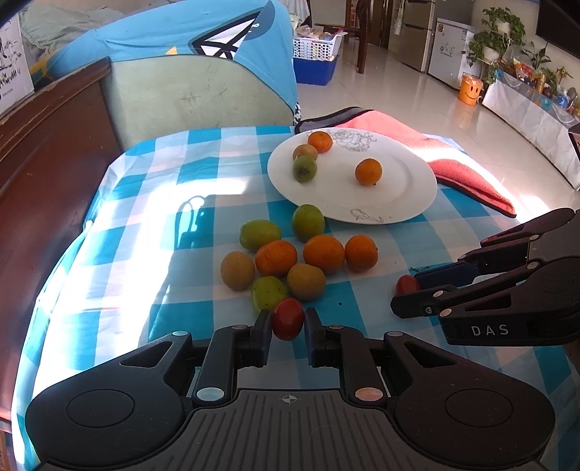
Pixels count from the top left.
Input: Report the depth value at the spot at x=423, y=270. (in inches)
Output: In camera coordinates, the spot at x=423, y=270 has a depth of 8.8 in.
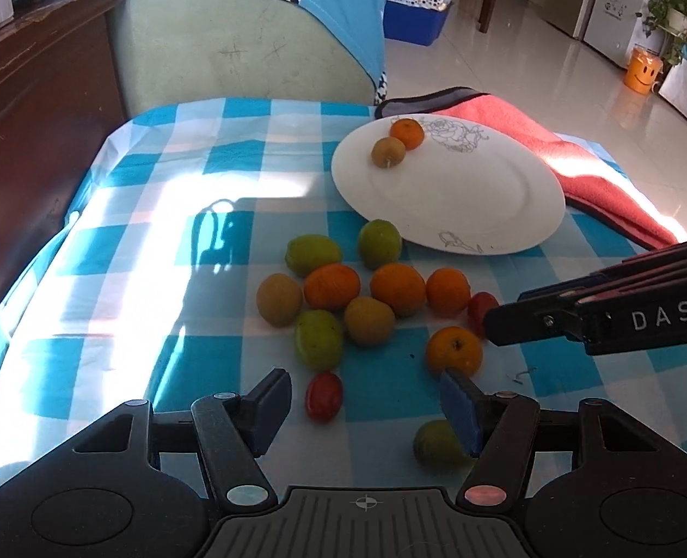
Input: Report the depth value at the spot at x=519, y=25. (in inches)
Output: In camera coordinates, the spot at x=519, y=25 has a depth of 87.2 in.
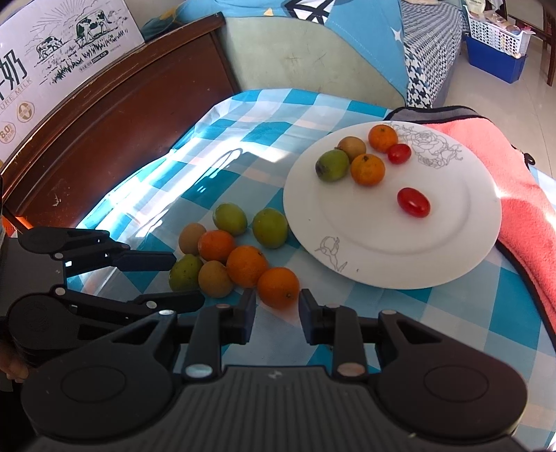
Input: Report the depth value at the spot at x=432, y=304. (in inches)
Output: In camera coordinates, the spot at x=432, y=304 has a depth of 6.1 in.
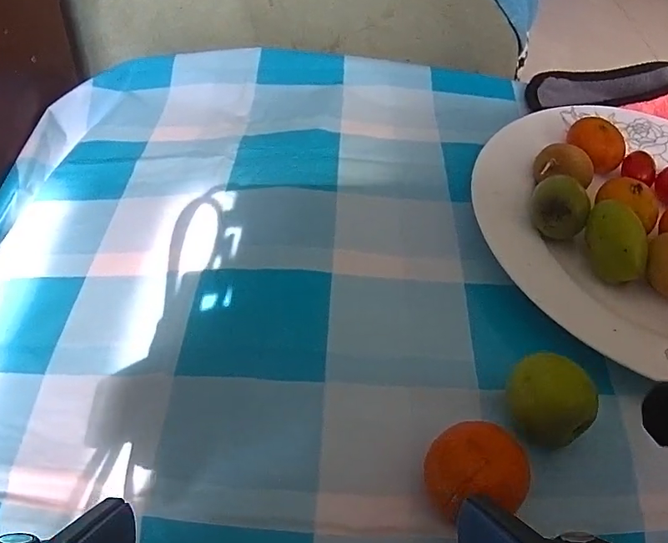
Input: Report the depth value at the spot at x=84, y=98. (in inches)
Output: In camera coordinates, the spot at x=84, y=98 has a depth of 14.5 in.
